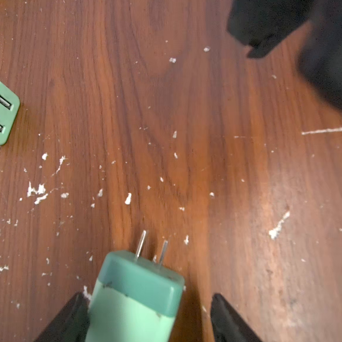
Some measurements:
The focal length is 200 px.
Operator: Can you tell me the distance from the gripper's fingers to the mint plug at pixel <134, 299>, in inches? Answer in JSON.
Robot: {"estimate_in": 0.2}
